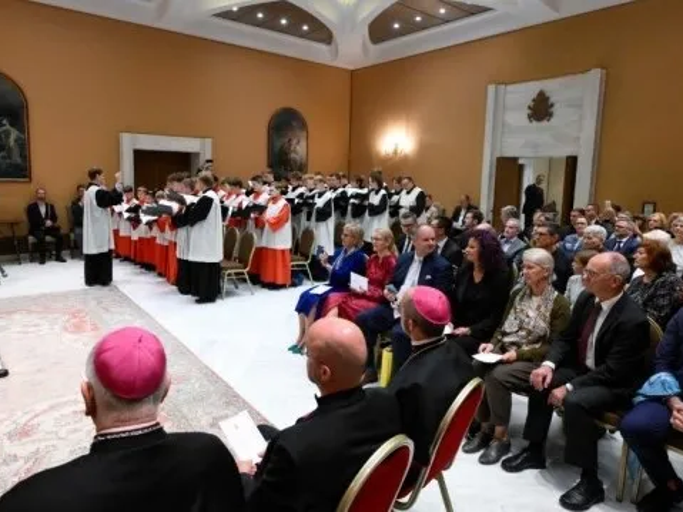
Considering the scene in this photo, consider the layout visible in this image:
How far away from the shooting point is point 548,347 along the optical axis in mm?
3462

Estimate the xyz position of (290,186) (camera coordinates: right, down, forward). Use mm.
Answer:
(-1021, -1356, 10087)

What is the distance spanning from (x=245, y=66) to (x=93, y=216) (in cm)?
707

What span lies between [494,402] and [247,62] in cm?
1166

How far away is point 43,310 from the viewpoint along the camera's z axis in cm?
610

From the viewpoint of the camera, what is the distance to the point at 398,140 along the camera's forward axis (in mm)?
14127

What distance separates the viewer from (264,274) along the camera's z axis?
25.9ft

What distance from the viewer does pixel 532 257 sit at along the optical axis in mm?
3498

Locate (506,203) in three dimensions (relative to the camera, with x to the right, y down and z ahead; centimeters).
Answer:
(396, -129, 1343)

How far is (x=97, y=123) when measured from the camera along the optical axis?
10.6 m

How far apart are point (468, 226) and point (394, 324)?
10.4 ft

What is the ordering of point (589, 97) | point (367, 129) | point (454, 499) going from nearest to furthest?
1. point (454, 499)
2. point (589, 97)
3. point (367, 129)

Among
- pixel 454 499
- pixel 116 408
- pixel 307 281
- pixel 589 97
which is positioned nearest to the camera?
pixel 116 408

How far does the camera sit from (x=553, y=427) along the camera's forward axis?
3.93 m

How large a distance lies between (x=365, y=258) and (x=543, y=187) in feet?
39.4

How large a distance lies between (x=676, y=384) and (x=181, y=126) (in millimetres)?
11261

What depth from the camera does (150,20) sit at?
36.3ft

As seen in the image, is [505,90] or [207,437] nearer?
[207,437]

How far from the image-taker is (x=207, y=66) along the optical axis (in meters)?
12.2

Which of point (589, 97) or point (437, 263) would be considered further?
point (589, 97)

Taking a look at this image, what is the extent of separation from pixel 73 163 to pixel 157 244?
355 centimetres

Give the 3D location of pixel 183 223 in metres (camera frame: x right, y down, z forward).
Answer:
(-2.12, -0.44, 6.76)

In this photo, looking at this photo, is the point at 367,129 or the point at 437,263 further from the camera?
the point at 367,129
